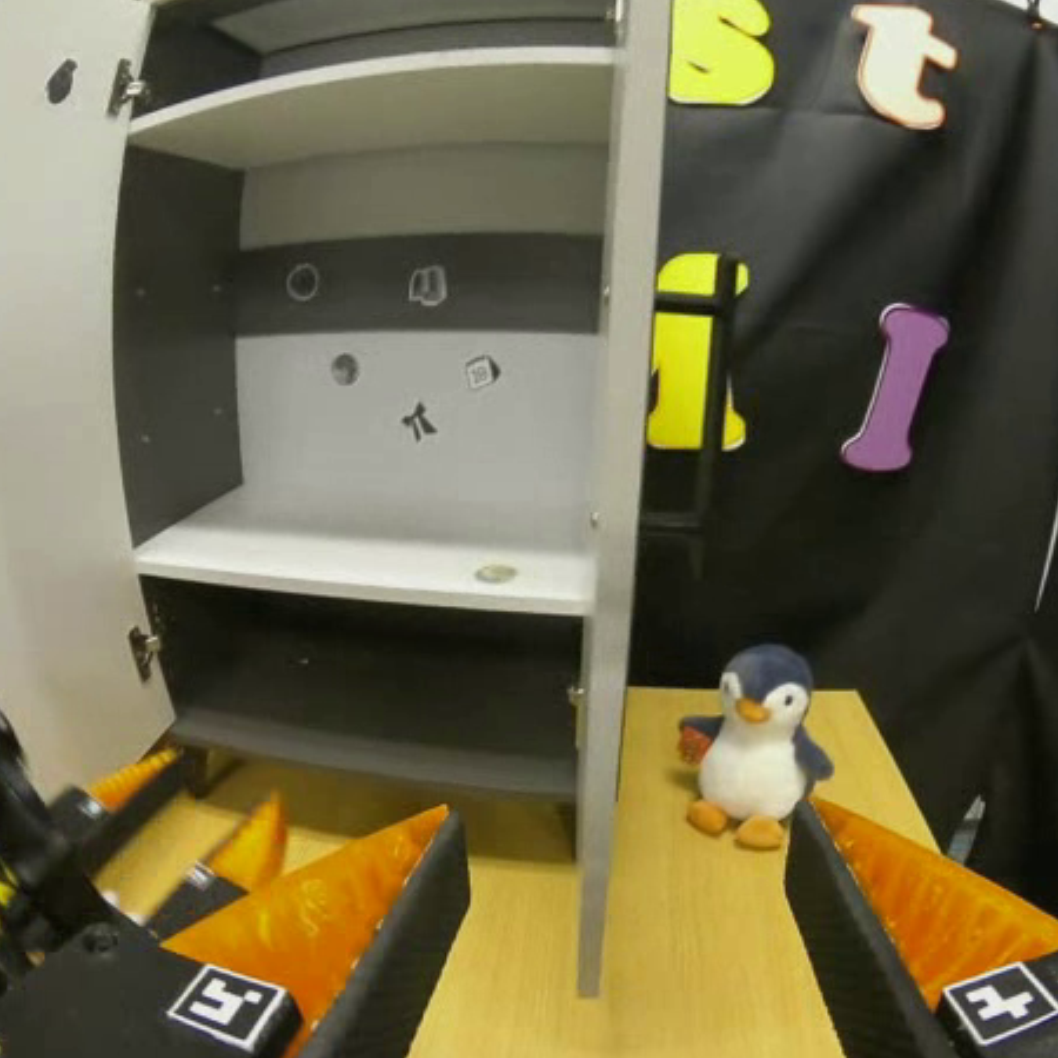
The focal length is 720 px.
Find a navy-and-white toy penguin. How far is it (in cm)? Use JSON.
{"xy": [758, 744], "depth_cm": 70.2}
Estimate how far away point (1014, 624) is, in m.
1.233
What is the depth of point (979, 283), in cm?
100.0
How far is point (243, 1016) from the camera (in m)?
0.062
